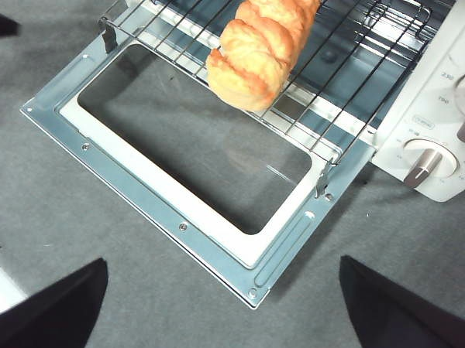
Do I correct left or right to get aligned with the bread?
Answer:
right
